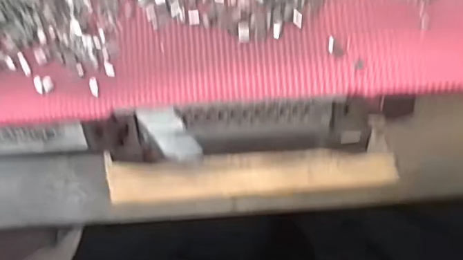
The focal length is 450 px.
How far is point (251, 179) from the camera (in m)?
0.27
